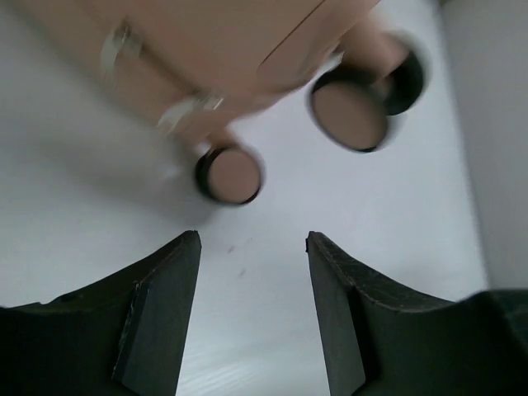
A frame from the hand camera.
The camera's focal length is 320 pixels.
> Would sliding the caster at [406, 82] leftward in the image start closing the horizontal gap to the wheel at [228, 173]?
yes
> Is the caster the wrong answer to 'which is more to the left in this image, the caster or the wheel?'
yes
> Were the photo printed and hung upside down on a wall, which of the caster or the wheel would be seen nearer the floor?
the caster
